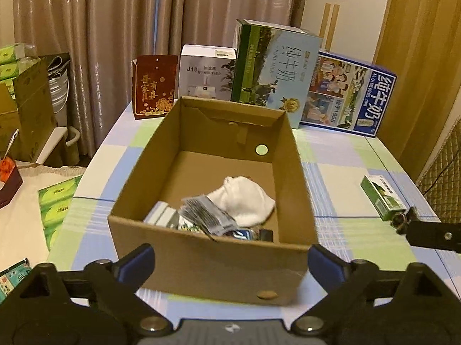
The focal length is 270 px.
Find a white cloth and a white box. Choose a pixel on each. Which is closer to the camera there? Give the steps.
White cloth: pixel (241, 198), depth: about 41.6 cm
White box: pixel (206, 68), depth: about 60.1 cm
Compare the depths: 41.6 < 60.1
Answer: white cloth
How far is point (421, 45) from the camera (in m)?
0.67
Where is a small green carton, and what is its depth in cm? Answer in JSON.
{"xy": [376, 187], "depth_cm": 52.2}
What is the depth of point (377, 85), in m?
0.67
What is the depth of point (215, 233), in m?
0.35
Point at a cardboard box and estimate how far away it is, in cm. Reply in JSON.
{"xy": [206, 140], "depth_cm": 55.5}
